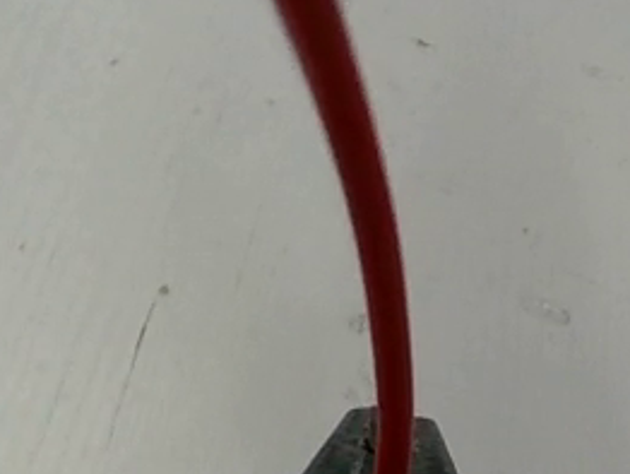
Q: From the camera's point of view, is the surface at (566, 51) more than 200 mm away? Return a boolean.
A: True
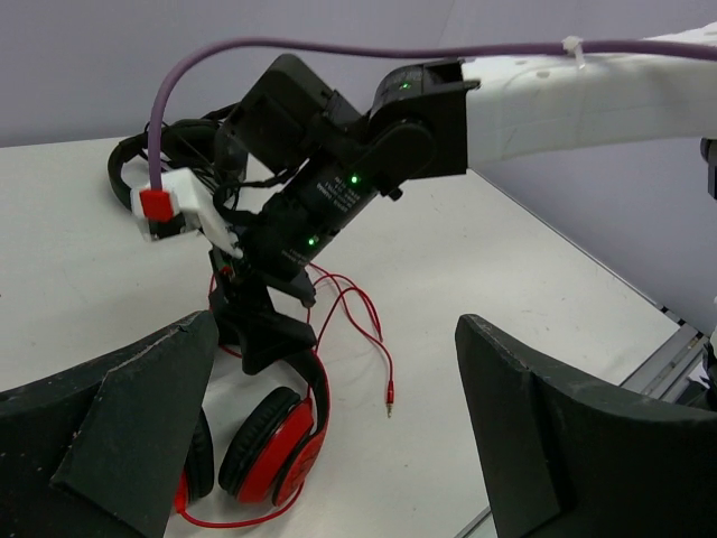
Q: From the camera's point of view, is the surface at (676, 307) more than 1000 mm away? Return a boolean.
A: False
